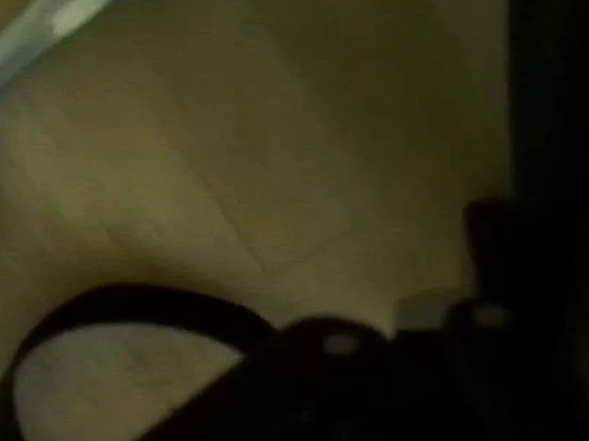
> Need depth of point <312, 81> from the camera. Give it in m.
0.161
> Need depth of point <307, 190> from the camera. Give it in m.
0.169
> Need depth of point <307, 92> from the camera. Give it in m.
0.162
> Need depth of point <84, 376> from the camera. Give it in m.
0.189
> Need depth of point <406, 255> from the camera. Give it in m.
0.172
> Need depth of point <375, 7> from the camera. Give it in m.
0.155
